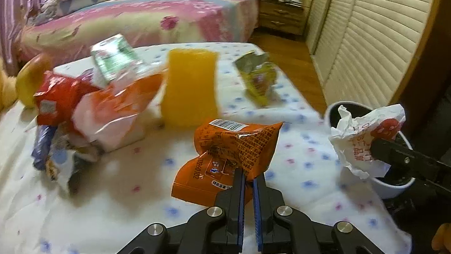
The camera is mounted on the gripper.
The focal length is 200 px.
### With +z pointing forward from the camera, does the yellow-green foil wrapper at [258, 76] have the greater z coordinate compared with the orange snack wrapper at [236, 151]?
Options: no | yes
yes

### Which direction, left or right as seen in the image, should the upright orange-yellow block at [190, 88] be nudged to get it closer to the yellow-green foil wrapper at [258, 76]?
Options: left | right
right

